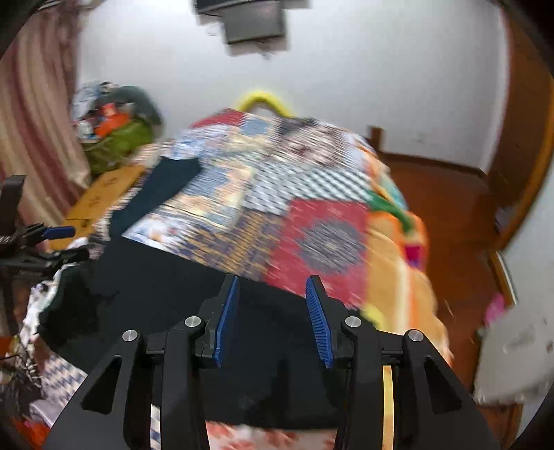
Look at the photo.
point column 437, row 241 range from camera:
960 mm
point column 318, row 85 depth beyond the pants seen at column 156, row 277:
929 mm
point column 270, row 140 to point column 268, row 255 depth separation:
300 mm
